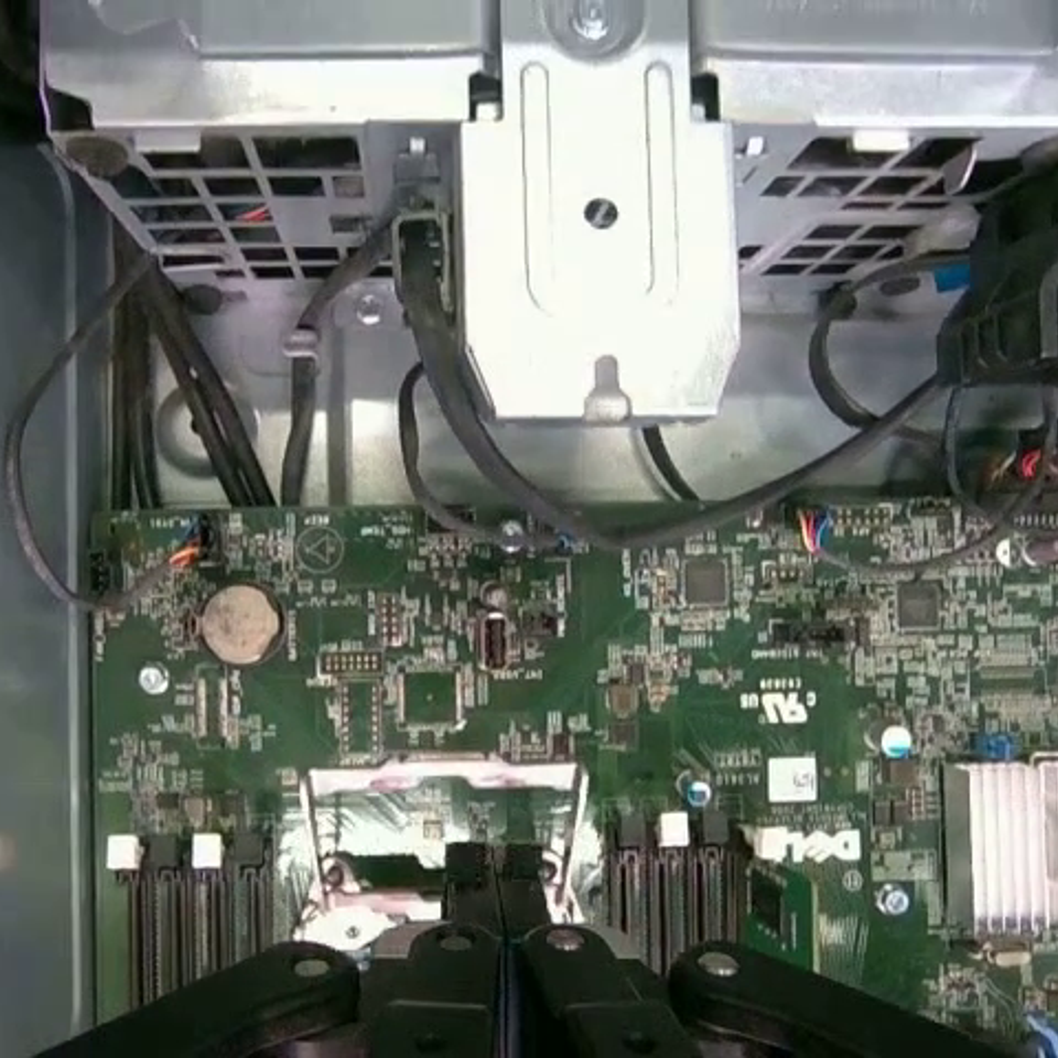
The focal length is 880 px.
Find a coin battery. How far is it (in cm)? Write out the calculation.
Position in the image: (239, 624)
Edge pixels: (212, 596), (268, 652)
Apparent span = sqrt((268 - 212)^2 + (652 - 596)^2) = 79 px
True span ≈ 2.0 cm
Distance from the camera = focal length * true span / apparent span = 880 * 2.0 / 79 = 22.3 cm
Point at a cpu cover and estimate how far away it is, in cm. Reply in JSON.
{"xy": [441, 781], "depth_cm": 22.3}
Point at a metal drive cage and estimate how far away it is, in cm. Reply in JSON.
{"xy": [598, 221], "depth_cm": 15.5}
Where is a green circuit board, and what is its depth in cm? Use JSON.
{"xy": [395, 662], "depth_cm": 23.0}
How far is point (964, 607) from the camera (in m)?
0.235
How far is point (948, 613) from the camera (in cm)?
23.5
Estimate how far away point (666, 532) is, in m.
0.224
